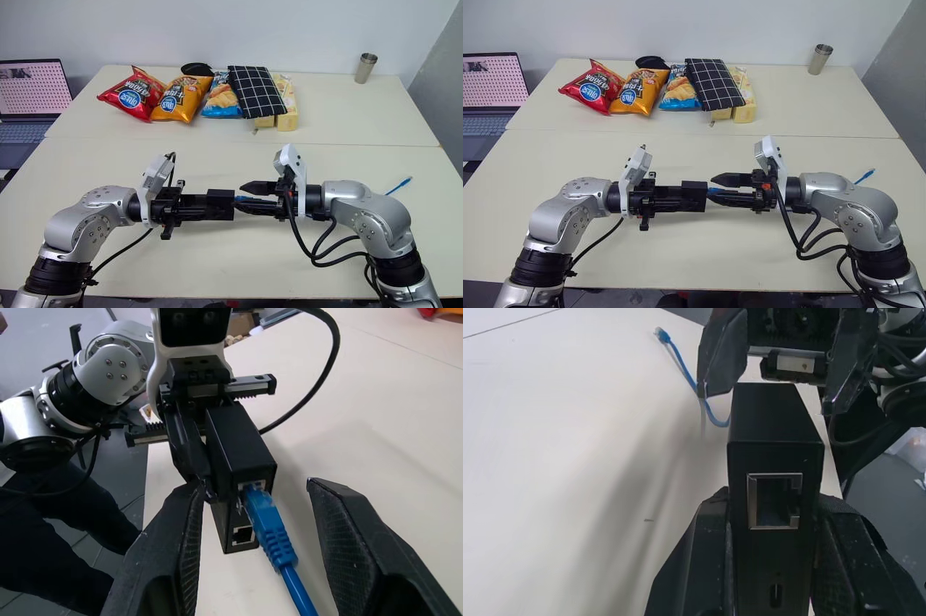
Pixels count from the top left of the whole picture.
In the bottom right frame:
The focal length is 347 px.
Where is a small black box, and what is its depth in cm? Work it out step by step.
Pixel: (773, 513)
Opposite edges: (730, 508), (815, 508)
Apparent span = 815 - 730 = 85 px
Real span ≈ 1.9 cm
Distance = focal length * real span / apparent span = 347 * 1.9 / 85 = 7.8 cm
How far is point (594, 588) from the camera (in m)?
0.18
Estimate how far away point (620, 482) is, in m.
0.24
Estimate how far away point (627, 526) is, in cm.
21.7
